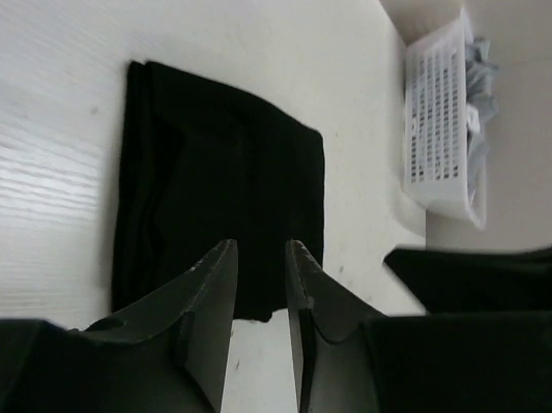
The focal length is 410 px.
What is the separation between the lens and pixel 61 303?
0.20 m

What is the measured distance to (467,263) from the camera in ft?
0.70

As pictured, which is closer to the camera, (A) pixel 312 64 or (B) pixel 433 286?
(B) pixel 433 286

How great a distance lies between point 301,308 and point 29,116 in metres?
0.18

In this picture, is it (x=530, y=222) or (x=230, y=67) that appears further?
(x=530, y=222)

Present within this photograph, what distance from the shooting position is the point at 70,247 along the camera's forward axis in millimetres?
210

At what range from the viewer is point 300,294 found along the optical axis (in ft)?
0.30

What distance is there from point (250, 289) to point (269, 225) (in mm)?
55

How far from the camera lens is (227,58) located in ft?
1.05

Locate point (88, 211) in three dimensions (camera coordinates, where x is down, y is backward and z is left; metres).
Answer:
(0.003, -0.219, 0.103)

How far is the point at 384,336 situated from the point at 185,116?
0.814ft

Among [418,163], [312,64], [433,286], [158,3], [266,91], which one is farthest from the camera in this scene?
[418,163]

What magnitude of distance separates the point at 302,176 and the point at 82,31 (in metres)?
0.21

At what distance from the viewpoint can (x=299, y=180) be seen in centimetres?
36.6

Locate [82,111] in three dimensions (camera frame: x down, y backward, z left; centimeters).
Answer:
(-5.2, -21.8, 10.6)

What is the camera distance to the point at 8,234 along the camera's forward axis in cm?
18.6

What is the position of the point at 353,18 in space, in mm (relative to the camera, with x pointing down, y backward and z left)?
(-255, -544, -105)

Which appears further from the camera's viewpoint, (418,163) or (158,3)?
(418,163)

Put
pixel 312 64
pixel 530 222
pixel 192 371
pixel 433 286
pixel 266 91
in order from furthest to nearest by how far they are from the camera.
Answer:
1. pixel 530 222
2. pixel 312 64
3. pixel 266 91
4. pixel 433 286
5. pixel 192 371

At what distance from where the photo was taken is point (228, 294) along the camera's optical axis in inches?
5.28

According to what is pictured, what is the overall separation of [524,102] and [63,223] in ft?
2.87

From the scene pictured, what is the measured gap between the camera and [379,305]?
576mm

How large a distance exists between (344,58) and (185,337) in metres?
0.50
